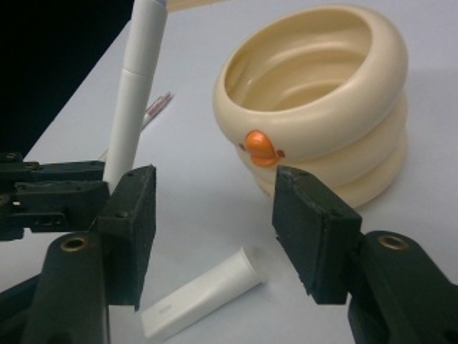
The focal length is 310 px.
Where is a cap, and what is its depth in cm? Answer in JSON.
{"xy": [206, 291], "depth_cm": 20.4}
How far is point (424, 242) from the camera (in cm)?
17.5
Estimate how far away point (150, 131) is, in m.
0.368
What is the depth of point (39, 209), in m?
0.142
